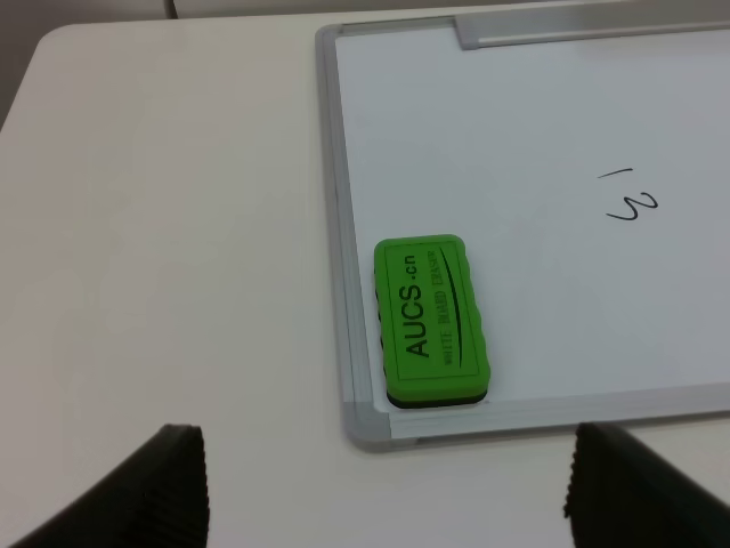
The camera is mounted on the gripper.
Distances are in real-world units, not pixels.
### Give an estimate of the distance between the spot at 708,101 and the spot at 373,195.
0.272 m

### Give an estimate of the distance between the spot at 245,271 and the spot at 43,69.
0.288 m

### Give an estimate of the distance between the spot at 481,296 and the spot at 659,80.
0.257 m

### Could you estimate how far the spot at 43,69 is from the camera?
0.585 m

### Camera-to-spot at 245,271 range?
0.450 m

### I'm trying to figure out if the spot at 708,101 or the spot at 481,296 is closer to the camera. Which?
the spot at 481,296

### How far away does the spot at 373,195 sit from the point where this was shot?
0.485 m

